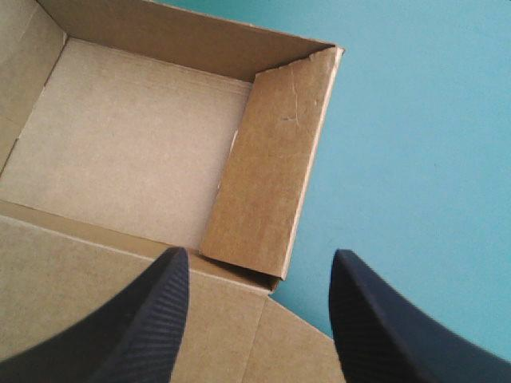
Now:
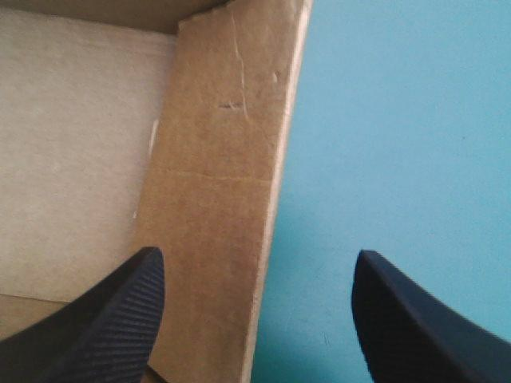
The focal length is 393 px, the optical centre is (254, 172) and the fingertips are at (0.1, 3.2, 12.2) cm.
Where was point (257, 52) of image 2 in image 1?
[306, 89]
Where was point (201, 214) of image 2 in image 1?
[266, 176]
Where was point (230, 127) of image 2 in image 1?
[287, 129]
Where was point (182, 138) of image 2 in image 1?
[254, 138]
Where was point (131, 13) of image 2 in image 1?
[226, 65]
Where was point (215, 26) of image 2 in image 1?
[280, 76]
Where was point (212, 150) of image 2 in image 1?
[275, 142]
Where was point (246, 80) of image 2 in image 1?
[298, 104]
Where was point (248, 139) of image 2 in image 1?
[298, 134]
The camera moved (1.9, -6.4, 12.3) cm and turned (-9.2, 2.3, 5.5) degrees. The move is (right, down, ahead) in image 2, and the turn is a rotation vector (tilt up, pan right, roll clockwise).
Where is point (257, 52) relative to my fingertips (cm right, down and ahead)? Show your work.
Same point in image 1: (306, 89)
Lens distortion: small
Corrected for the turn = (306, 89) rotated by (9.2, -2.3, -5.5) degrees = (281, 17)
Disparity in y = 17 - 52 = -35 px
Pixels from centre = 17 - 172 = -155 px
Depth = (focal length * move down - pixels from centre * move ahead) / disparity = (393 * (-6.4) - (-155) * 12.3) / (-35) = (-2515.2 - (-1906.5)) / (-35) = -608.7 / (-35) = 17.4 cm
Right of the camera = (x - centre x) * depth / focal length = (257 - 254) * 17.4 / 393 = 0.1 cm
Down from the camera = (y - centre y) * depth / focal length = (52 - 172) * 17.4 / 393 = -5.3 cm
Offset = (right, down, depth) - fingertips = (0.1, -5.3, 17.4) - (0.1, 3.2, 12.2) = (0.0, -8.5, 5.2) cm
Between the fingers? no
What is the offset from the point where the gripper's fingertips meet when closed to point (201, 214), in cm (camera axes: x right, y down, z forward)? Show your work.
Same point in image 1: (266, 176)
Lens distortion: small
Corrected for the turn = (266, 176) rotated by (9.2, -2.3, -5.5) degrees = (248, 112)
Disparity in y = 112 - 214 = -102 px
Pixels from centre = 112 - 172 = -60 px
Depth = (focal length * move down - pixels from centre * move ahead) / disparity = (393 * (-6.4) - (-60) * 12.3) / (-102) = (-2515.2 - (-738)) / (-102) = -1777.2 / (-102) = 17.4 cm
Right of the camera = (x - centre x) * depth / focal length = (201 - 254) * 17.4 / 393 = -2.3 cm
Down from the camera = (y - centre y) * depth / focal length = (214 - 172) * 17.4 / 393 = 1.9 cm
Offset = (right, down, depth) - fingertips = (-2.3, 1.9, 17.4) - (0.1, 3.2, 12.2) = (-2.4, -1.3, 5.2) cm
Between the fingers? no
